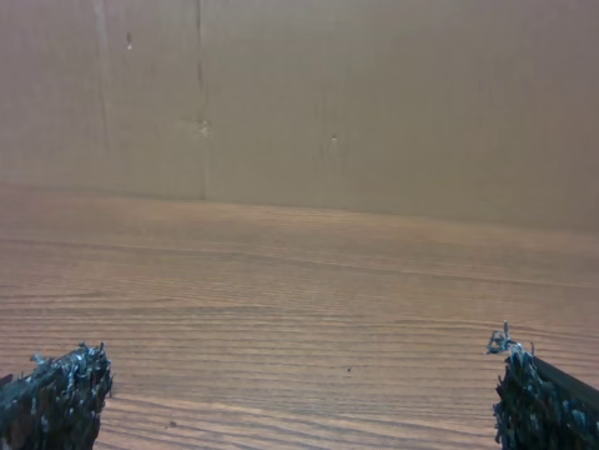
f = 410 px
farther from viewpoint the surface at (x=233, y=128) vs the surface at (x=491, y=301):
the surface at (x=233, y=128)
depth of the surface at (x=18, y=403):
6.7 centimetres
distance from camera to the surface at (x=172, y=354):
34.7 centimetres
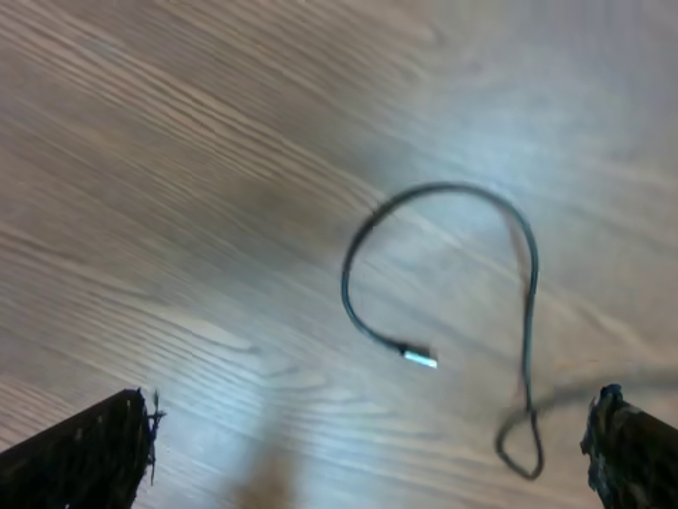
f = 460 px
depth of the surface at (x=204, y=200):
36.7 centimetres
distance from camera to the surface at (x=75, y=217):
37.4 centimetres
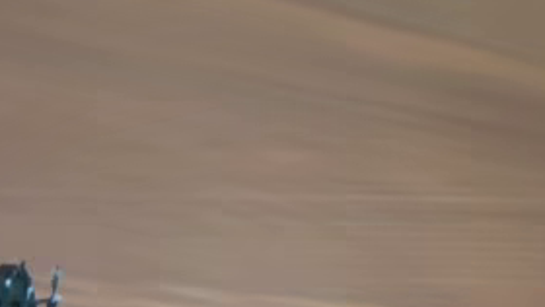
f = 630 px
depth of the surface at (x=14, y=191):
33.7 centimetres
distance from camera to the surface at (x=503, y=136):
52.0 centimetres
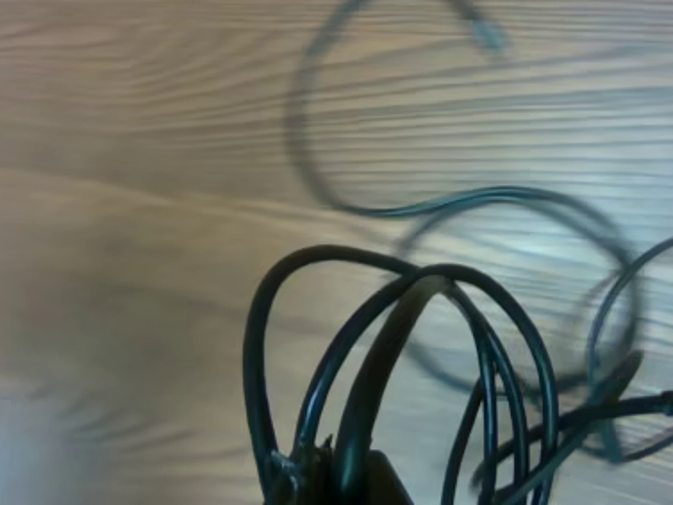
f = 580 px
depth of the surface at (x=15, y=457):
45.5 centimetres
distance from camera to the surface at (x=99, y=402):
43.2 centimetres
